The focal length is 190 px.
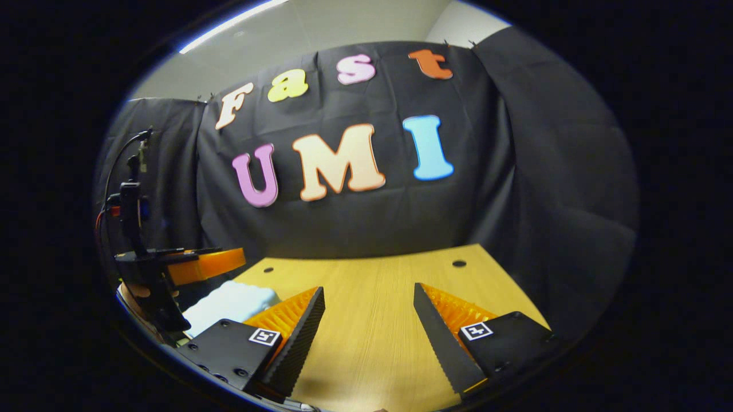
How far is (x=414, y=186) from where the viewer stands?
2.575 feet

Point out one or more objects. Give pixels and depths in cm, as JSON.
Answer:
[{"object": "table", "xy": [372, 286], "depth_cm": 63.0}]

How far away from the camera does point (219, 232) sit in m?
0.907

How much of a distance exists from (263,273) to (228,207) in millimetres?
494

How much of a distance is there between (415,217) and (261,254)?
0.890 meters

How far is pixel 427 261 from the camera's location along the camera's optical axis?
749 millimetres

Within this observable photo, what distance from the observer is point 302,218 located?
85.0cm

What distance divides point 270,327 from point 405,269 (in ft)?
2.301

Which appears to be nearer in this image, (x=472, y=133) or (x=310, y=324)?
(x=310, y=324)

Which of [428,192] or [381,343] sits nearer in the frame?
[381,343]

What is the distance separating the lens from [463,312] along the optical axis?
0.296 ft

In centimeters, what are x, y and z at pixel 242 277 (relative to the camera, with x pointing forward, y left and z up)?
(72.0, 63.0, -38.2)

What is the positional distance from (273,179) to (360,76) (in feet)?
2.470

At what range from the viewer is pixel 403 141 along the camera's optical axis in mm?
752

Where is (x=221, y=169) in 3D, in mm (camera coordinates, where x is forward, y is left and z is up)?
(814, 861, 283)

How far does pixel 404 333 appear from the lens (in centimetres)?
37.8

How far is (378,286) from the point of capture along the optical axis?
625mm

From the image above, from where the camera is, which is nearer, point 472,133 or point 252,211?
point 472,133
